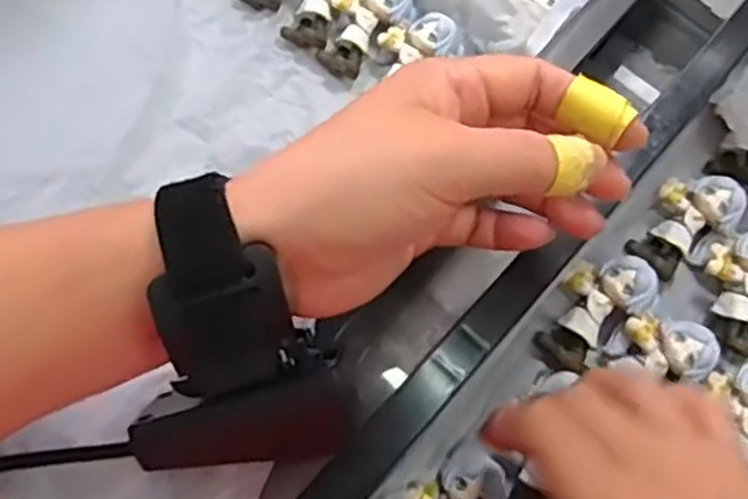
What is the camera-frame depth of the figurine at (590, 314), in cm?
36.8
